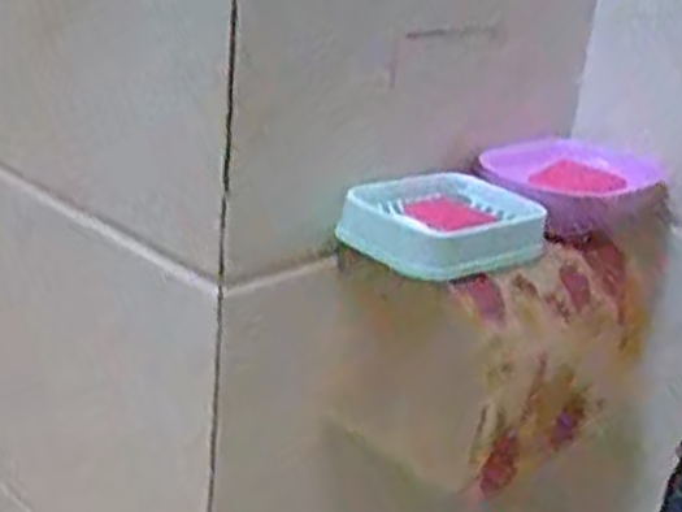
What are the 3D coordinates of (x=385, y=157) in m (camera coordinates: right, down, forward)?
(0.032, -0.070, 0.688)

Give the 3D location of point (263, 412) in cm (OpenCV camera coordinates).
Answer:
(-5.5, 10.9, 66.6)

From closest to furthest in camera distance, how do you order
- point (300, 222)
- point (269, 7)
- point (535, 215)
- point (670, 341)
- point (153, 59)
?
point (153, 59), point (269, 7), point (535, 215), point (300, 222), point (670, 341)

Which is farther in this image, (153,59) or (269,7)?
(269,7)

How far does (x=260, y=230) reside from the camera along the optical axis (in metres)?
0.658

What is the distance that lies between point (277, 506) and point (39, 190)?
13.04 inches

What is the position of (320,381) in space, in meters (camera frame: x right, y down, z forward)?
(-0.015, 0.088, 0.669)

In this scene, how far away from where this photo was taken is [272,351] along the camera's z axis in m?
0.633

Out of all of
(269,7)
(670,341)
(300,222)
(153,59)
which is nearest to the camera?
(153,59)

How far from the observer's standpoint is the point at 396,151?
69.2 centimetres

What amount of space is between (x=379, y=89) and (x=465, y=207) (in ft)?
0.324

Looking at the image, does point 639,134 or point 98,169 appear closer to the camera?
point 98,169

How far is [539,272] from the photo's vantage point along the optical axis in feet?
2.030

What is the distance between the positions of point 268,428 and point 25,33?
0.404 m

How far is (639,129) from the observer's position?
79.7 cm

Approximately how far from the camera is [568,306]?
2.042 ft

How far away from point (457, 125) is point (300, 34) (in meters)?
0.194

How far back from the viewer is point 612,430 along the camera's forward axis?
790 mm

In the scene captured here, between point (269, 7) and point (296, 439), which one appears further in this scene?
point (296, 439)

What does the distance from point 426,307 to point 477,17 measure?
0.202 metres

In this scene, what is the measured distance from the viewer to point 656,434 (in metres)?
0.783

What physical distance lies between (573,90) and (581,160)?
0.059m

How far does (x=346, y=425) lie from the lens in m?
0.696
